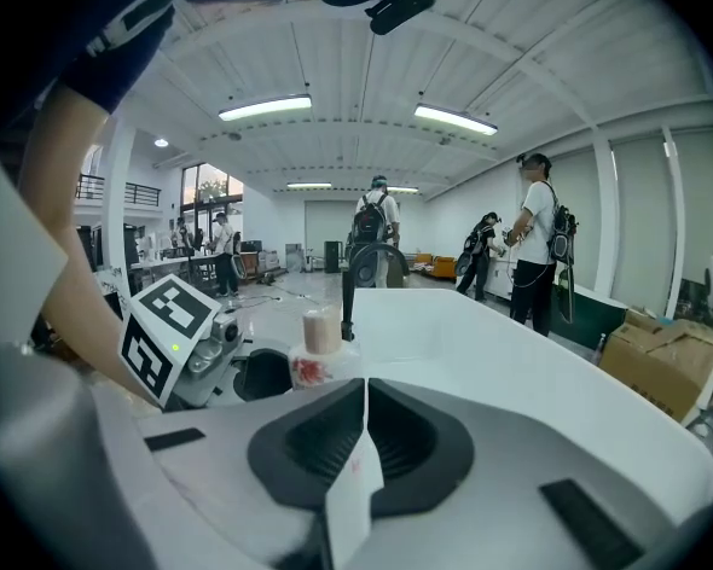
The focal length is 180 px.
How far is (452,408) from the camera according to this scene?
2.66 inches

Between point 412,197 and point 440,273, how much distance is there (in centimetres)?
264.4

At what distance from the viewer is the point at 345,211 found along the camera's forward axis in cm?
510.2

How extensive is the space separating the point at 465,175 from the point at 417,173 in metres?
1.335

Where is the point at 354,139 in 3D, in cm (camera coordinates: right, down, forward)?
(-7.0, -303.3, 321.9)

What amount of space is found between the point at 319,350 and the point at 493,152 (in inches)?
185.81

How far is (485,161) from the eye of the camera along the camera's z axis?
314.4cm

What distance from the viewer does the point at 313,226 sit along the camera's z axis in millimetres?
5100

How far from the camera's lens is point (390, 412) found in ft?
0.270

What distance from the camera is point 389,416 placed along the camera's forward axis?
8.3 centimetres

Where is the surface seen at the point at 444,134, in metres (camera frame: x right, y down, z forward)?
(1.581, -2.803, 2.596)

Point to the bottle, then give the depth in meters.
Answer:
(318, 343), 0.145 meters

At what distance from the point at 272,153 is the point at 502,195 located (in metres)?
5.403

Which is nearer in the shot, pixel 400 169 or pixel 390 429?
pixel 390 429

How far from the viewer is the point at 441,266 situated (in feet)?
14.161

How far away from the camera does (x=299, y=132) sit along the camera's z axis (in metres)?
2.936

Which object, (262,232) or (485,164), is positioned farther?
(262,232)
